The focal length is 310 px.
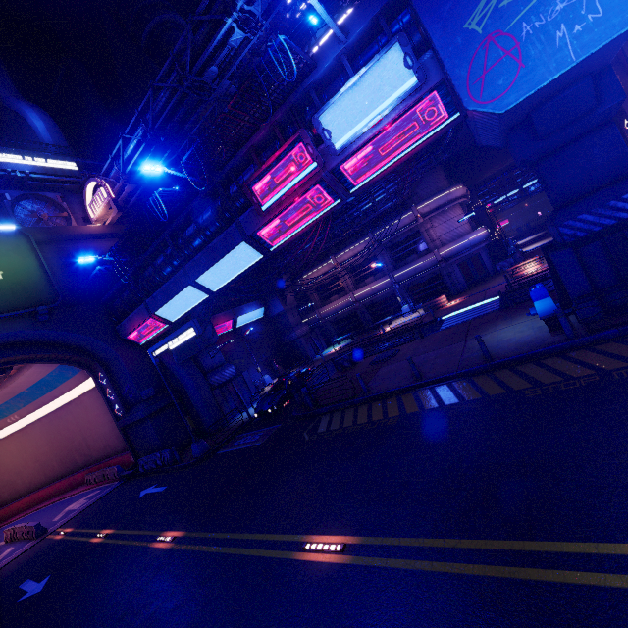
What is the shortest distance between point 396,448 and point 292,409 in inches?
434

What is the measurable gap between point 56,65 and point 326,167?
5863 centimetres

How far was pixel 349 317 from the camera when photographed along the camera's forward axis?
3712 cm

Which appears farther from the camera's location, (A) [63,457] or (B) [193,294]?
(A) [63,457]

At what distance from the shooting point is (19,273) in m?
19.8

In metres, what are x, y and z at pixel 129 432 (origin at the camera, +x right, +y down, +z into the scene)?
(-14.38, 9.19, 24.41)

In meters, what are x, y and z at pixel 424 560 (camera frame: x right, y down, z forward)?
(2.00, 4.47, 5.68)

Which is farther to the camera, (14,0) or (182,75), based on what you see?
(14,0)

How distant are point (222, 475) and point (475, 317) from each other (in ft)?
53.9

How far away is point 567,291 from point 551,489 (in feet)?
28.2

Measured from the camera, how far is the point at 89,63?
44656 millimetres

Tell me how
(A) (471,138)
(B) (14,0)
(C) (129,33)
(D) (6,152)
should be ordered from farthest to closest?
(B) (14,0), (C) (129,33), (A) (471,138), (D) (6,152)

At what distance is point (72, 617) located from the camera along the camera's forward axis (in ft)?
31.0

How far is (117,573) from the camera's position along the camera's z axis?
35.0ft

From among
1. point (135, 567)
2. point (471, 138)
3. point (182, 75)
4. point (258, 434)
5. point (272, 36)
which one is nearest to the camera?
point (135, 567)

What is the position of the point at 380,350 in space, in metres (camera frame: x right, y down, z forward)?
(5.02, 2.79, 23.80)

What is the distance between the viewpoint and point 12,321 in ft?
62.8

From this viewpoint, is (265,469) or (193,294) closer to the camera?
(265,469)

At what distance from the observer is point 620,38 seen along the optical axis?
800cm

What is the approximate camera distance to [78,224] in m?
27.3

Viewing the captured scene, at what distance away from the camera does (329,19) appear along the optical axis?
31.8ft

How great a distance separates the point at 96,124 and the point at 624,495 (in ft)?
182

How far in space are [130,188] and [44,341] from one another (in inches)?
558
